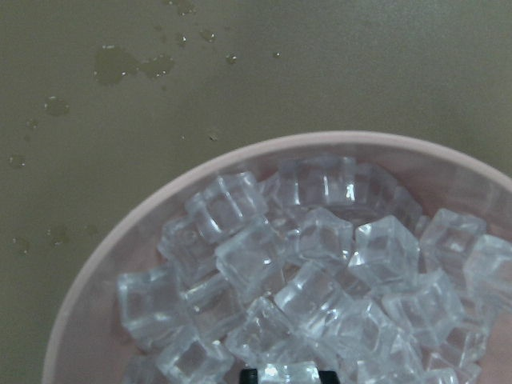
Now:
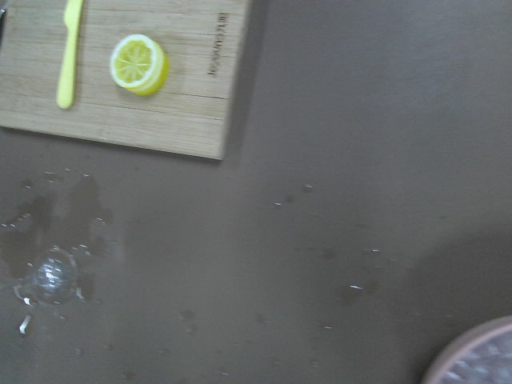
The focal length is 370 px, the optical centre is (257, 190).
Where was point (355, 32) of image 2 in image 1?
out of view
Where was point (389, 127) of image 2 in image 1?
out of view
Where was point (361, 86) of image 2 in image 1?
out of view
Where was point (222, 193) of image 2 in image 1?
out of view
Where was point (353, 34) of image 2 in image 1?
out of view
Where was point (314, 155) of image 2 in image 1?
out of view
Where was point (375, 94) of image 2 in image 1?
out of view
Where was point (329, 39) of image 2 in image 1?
out of view
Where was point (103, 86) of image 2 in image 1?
out of view
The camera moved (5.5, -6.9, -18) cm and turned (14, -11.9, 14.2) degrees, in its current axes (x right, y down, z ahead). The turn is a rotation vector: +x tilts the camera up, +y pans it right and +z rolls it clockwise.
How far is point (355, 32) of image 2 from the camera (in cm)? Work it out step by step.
Same point in image 1: out of view, so can't triangulate
Depth by eye ≈ 37.9 cm
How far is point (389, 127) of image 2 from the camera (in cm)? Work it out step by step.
Same point in image 1: out of view, so can't triangulate
Depth by eye ≈ 37.1 cm
